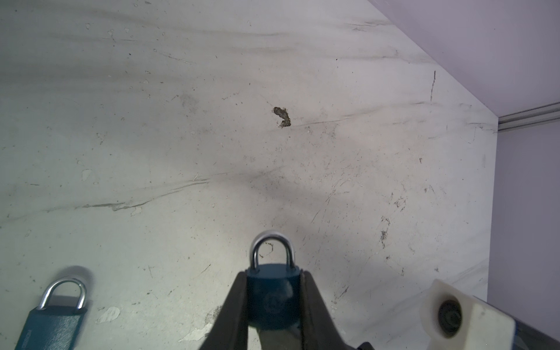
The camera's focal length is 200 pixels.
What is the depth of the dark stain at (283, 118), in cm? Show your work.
Real size ≈ 2.9 cm
Endpoints: (277, 107), (287, 126)
Apparent size = sqrt((287 - 277)^2 + (126 - 107)^2) = 21 px
Depth = focal length * real size / apparent size = 200 * 2.9 / 21 = 27.6 cm
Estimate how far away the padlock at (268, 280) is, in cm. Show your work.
Real size ≈ 2.3 cm
Endpoints: (247, 280), (299, 280)
Apparent size = 299 - 247 = 52 px
Depth = focal length * real size / apparent size = 200 * 2.3 / 52 = 8.8 cm
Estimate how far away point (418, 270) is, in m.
0.361
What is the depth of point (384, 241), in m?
0.335
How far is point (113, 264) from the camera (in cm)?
19.5
